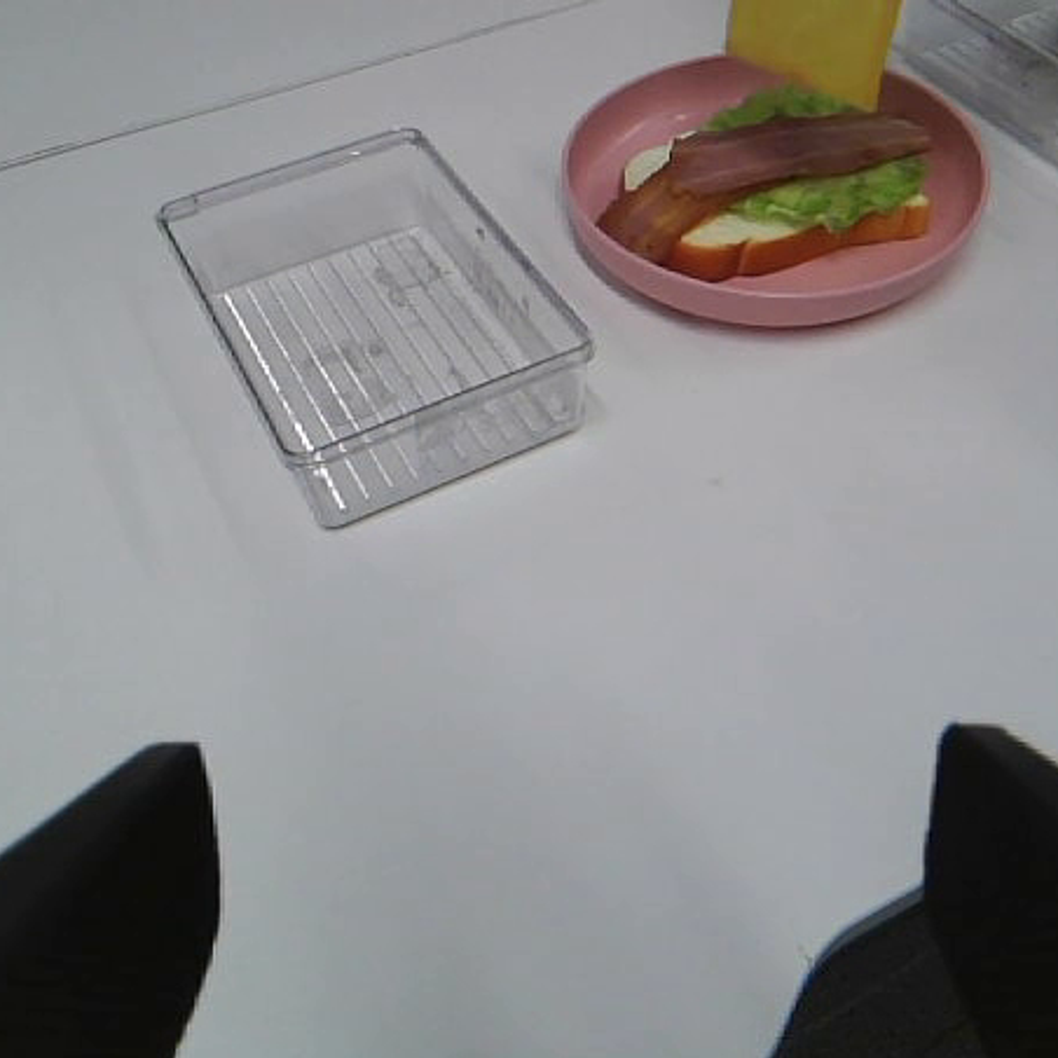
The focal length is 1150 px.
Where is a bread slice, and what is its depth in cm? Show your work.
Location: (726, 246)
Edges: (671, 251), (925, 227)
Apparent span = √((925 - 671)² + (251 - 227)²) = 255 px
Real span ≈ 12.8 cm
Distance from the camera = focal length × real span / apparent span = 1150 × 12.8 / 255 = 57.7 cm
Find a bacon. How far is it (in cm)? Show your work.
Location: (780, 150)
Edges: (668, 169), (922, 127)
Apparent span = √((922 - 668)² + (169 - 127)²) = 257 px
Real span ≈ 13.3 cm
Distance from the camera = focal length × real span / apparent span = 1150 × 13.3 / 257 = 59.5 cm
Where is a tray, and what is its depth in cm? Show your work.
Location: (406, 352)
Edges: (246, 382), (511, 242)
Apparent span = √((511 - 246)² + (382 - 242)²) = 300 px
Real span ≈ 13.6 cm
Distance from the camera = focal length × real span / apparent span = 1150 × 13.6 / 300 = 52.1 cm
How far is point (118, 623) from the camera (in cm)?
44.2
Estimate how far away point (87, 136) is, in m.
0.670
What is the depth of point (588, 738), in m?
0.402
